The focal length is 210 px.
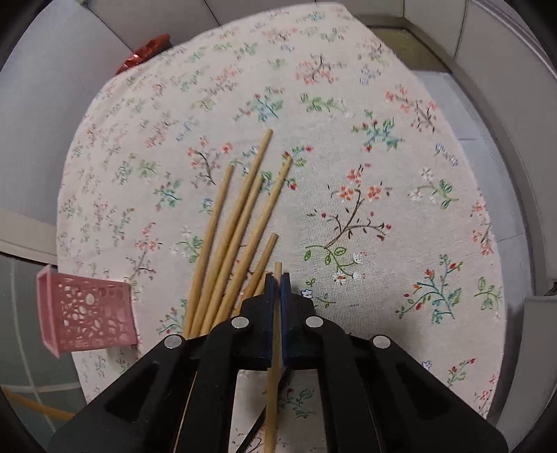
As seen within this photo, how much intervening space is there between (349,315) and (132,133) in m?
0.353

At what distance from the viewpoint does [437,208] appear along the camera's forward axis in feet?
0.400

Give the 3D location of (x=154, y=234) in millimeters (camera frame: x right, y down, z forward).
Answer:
(-124, 7, 189)

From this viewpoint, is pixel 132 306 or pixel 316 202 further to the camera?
pixel 132 306

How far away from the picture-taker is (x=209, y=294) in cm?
15.4

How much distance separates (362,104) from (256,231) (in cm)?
14.4

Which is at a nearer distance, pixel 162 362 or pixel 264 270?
pixel 162 362

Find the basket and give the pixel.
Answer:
[87, 314]

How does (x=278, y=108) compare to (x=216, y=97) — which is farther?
(x=216, y=97)

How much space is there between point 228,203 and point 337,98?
13.6 cm

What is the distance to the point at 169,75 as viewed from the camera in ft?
0.852

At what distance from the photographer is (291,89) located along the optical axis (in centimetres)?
18.1

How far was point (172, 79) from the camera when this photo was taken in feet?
0.824

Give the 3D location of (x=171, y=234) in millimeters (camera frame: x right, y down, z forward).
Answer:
(-99, 6, 182)

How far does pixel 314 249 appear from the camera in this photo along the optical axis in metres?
0.143

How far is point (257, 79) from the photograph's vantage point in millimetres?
197

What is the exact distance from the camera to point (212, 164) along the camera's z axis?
0.607ft

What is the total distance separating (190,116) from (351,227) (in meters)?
0.213
